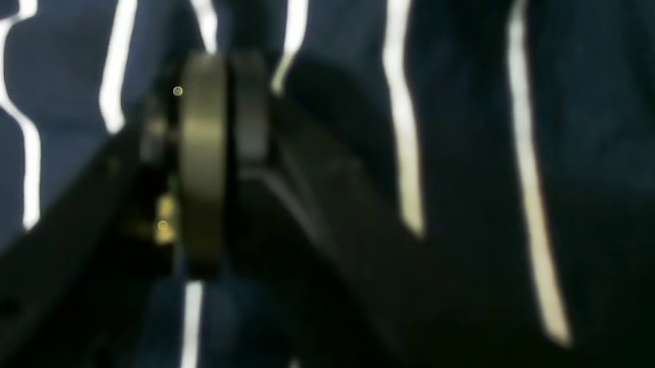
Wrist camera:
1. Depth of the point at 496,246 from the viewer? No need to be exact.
~11 cm
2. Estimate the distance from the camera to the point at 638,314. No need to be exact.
~12 cm
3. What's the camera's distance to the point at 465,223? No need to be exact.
~11 cm
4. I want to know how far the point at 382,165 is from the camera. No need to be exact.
~11 cm
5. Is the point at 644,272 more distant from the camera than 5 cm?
yes
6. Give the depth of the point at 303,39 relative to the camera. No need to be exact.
~11 cm
